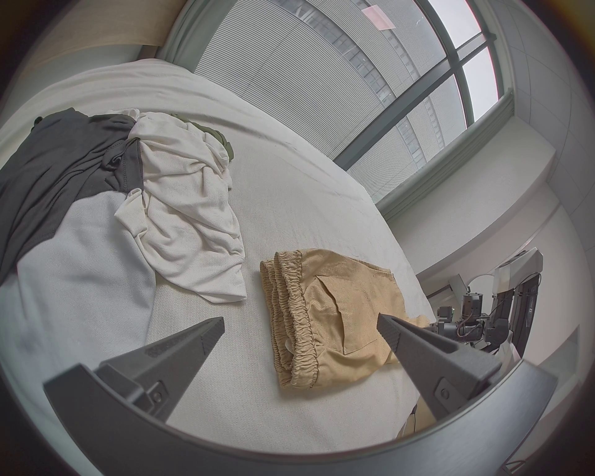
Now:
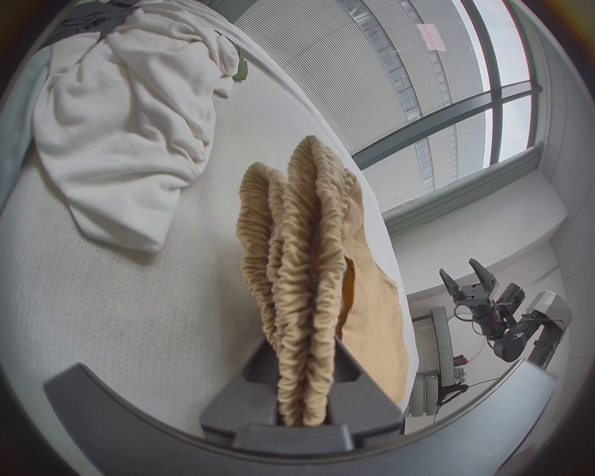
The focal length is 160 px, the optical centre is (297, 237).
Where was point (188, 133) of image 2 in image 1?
[233, 241]
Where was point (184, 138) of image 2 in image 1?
[235, 246]
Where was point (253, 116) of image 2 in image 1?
[250, 192]
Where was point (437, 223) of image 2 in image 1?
[431, 197]
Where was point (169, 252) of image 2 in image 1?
[247, 297]
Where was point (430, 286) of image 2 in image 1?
[440, 259]
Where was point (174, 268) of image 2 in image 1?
[251, 303]
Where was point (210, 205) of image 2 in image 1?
[254, 270]
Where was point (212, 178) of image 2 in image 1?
[248, 255]
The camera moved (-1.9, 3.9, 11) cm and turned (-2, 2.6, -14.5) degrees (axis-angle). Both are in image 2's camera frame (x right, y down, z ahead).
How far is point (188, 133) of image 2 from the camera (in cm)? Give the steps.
Same point in image 1: (233, 241)
Lens distortion: too large to triangulate
Depth ≈ 7.2 cm
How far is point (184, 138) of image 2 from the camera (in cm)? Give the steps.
Same point in image 1: (235, 246)
Lens distortion: too large to triangulate
Depth ≈ 7.0 cm
